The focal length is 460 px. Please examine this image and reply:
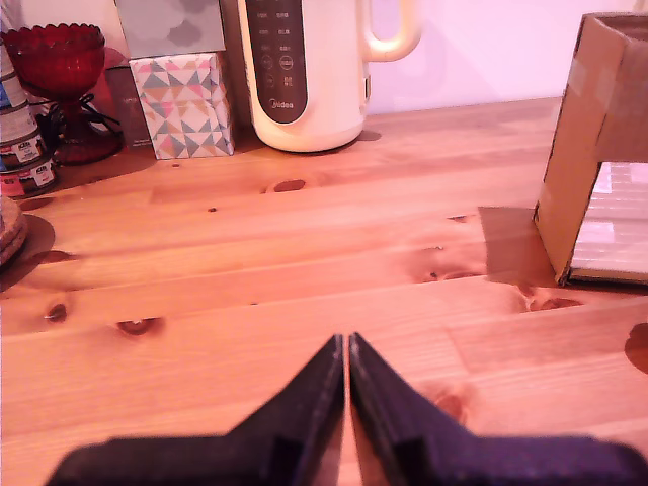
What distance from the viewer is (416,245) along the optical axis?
0.395 meters

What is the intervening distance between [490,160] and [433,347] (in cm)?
30.5

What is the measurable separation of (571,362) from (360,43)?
1.281 ft

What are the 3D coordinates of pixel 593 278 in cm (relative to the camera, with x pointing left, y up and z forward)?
(-19.6, -2.4, 33.7)

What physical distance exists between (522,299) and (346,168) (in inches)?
10.43

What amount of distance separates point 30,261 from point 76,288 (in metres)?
0.075

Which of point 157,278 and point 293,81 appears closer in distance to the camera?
point 157,278

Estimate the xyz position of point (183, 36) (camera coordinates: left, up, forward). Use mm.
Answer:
(156, 230, 502)

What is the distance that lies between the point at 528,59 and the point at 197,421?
2.255ft

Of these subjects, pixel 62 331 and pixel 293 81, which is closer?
pixel 62 331

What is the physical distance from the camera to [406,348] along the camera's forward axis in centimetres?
30.0

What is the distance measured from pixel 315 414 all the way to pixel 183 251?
0.349 m

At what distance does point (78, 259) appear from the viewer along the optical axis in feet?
1.344

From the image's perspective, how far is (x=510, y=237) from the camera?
1.299ft

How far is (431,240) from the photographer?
1.310 ft

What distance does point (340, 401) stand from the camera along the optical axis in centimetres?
10.6

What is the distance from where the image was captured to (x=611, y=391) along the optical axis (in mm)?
263

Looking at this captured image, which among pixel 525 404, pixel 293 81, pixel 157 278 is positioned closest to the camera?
pixel 525 404

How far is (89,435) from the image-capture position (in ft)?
0.857

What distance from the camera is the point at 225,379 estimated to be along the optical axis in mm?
288

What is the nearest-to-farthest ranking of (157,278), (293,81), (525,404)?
1. (525,404)
2. (157,278)
3. (293,81)

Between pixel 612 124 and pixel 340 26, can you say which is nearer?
pixel 612 124

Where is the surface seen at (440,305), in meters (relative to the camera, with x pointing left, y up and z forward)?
(-0.082, -0.042, 0.331)
